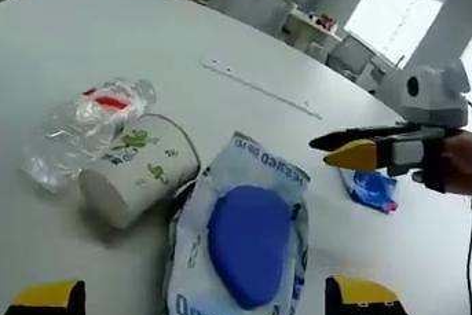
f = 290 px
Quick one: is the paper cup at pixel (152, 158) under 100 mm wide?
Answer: yes
